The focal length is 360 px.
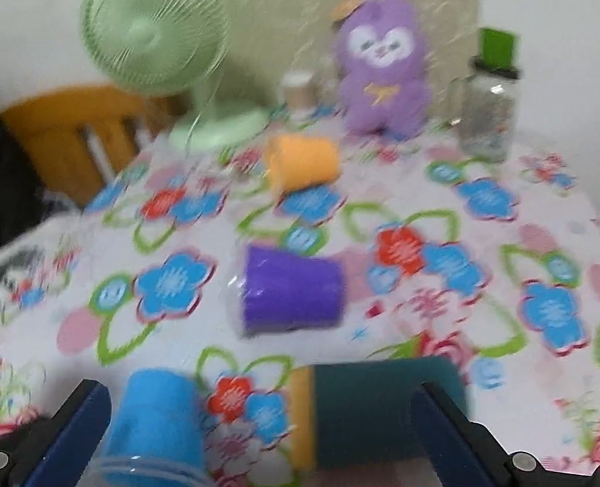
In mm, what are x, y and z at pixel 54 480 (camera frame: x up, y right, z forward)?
(-55, -57, 56)

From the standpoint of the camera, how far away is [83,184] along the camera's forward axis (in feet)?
2.829

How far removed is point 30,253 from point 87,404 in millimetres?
652

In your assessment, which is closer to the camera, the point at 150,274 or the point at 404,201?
the point at 150,274

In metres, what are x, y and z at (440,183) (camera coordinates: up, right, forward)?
(0.078, 0.177, 0.426)

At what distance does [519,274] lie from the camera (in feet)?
1.012

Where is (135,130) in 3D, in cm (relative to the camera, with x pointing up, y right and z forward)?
(26.7, -36.6, 73.7)

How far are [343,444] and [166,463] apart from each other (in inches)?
3.76

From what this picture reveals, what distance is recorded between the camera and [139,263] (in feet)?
1.196

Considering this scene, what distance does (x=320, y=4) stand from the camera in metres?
0.499

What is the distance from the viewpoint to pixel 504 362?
24.4cm

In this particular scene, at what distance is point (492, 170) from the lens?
44.7cm

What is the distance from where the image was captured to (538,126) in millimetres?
527

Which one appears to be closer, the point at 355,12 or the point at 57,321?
the point at 57,321

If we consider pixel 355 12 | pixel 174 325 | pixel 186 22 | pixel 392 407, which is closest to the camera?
pixel 392 407

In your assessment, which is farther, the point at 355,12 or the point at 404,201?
the point at 355,12

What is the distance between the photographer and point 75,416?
75 mm

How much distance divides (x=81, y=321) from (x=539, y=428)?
0.422m

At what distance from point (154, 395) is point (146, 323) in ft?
0.406

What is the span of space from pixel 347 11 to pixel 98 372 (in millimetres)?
569

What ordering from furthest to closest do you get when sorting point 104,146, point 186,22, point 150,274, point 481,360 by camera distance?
point 104,146 → point 186,22 → point 150,274 → point 481,360

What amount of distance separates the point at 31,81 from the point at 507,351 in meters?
1.075

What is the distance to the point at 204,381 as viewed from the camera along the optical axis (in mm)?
257
